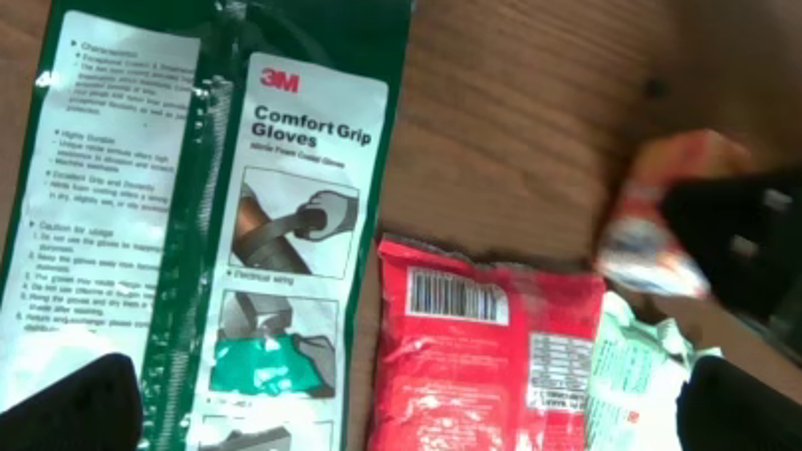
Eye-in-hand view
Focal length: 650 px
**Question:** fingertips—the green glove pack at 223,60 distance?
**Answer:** 7.5 inches, roughly.

